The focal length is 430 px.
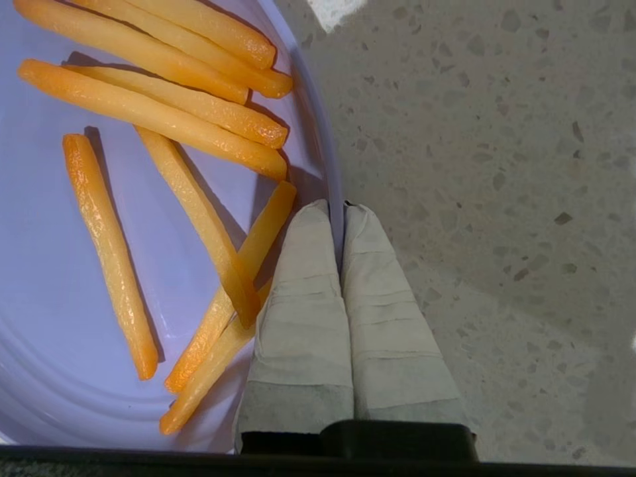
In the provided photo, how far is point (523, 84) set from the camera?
0.379 ft

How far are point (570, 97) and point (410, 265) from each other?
62 mm

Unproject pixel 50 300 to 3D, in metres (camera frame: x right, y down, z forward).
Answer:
(-0.120, 0.028, 0.183)

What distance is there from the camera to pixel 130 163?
6.33 inches

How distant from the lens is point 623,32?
107 mm

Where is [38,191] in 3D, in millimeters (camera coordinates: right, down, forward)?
(-121, -21, 177)

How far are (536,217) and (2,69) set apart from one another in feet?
0.684

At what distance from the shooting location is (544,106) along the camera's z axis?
115mm

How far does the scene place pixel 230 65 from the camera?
0.444 ft

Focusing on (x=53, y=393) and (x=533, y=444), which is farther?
(x=53, y=393)

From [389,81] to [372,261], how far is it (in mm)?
58

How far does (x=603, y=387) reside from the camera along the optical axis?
12.3 centimetres

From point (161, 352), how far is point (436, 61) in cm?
14.4

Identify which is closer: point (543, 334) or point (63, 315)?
point (543, 334)

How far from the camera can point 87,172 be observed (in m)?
0.160

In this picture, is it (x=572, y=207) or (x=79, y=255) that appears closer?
(x=572, y=207)

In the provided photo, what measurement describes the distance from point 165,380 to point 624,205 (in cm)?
15.9

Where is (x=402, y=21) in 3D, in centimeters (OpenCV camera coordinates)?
(2.4, -6.2, 12.2)

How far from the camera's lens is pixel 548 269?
122 millimetres

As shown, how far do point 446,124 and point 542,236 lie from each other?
4.1 cm

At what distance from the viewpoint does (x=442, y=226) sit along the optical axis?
0.130m
